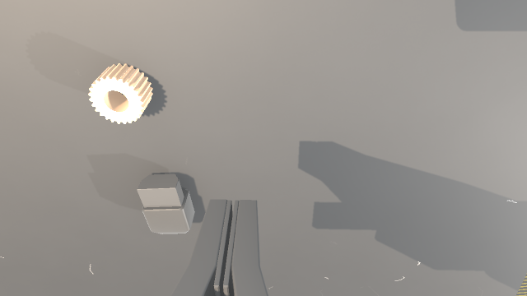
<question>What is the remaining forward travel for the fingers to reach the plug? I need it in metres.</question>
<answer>0.060</answer>
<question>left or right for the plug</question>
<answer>left</answer>
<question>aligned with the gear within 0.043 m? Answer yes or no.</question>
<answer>no</answer>
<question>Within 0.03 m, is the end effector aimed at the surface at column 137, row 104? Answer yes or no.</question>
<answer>no</answer>
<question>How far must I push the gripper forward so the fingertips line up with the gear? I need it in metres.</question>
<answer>0.065</answer>
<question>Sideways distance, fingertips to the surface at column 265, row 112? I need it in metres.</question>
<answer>0.011 to the right</answer>
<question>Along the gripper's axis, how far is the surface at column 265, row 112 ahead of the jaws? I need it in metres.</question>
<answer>0.073</answer>
